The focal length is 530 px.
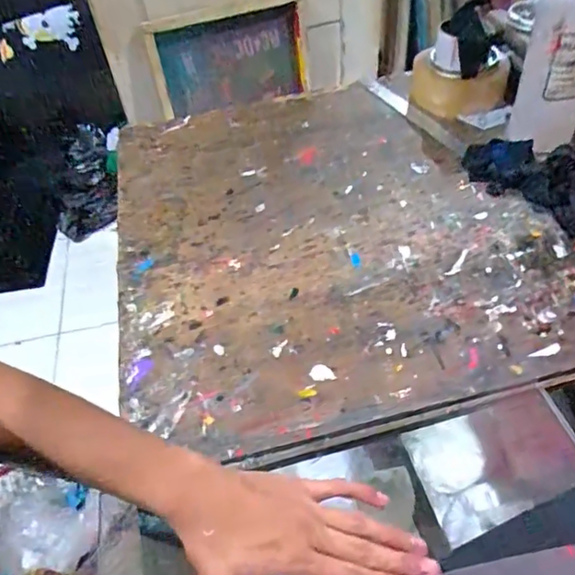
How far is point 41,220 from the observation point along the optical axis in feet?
5.540

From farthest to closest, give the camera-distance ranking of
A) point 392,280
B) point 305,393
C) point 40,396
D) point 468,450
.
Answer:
point 468,450 → point 392,280 → point 305,393 → point 40,396

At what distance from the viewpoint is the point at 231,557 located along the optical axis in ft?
1.218

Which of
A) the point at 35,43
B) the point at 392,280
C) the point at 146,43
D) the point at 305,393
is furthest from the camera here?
the point at 35,43

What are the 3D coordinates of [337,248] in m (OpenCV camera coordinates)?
(0.058, -0.045, 0.624)

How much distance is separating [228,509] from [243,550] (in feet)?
0.100

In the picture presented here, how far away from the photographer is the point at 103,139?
5.577 feet

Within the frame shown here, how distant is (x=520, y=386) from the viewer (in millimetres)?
482

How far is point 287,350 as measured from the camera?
535 millimetres

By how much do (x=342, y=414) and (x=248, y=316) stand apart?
0.495ft

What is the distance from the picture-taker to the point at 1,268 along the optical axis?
5.408 ft

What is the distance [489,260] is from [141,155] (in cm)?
52.4

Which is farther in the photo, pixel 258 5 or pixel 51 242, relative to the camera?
pixel 51 242

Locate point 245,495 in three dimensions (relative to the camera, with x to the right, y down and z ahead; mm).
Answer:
(-32, 156, 398)

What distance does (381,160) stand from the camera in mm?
723

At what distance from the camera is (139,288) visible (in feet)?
1.998

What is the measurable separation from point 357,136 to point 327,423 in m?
0.439

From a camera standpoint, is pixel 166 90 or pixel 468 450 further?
pixel 166 90

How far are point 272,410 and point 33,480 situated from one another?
63.1cm

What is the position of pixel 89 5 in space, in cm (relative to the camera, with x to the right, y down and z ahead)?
(-59.9, -85.6, 165.4)

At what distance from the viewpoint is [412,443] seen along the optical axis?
1.029 meters

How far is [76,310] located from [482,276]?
3.844ft

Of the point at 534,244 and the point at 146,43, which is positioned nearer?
the point at 534,244
